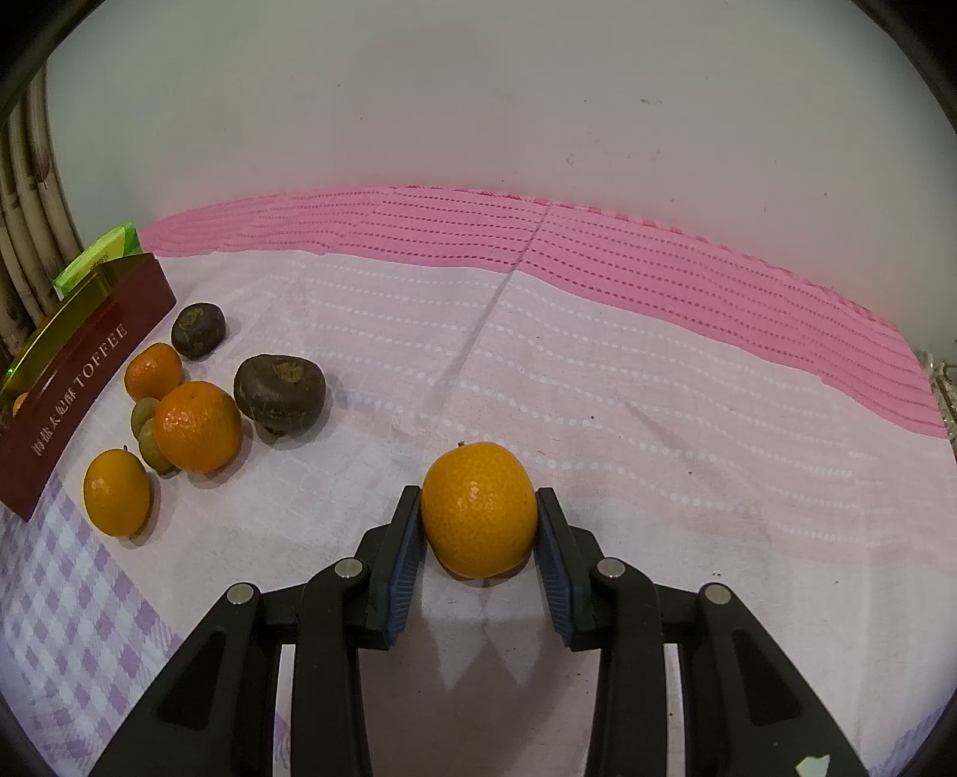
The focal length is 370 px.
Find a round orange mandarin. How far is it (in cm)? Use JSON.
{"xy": [478, 507], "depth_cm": 9.6}
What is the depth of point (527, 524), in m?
0.100
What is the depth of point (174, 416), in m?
0.110
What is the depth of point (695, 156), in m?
0.225
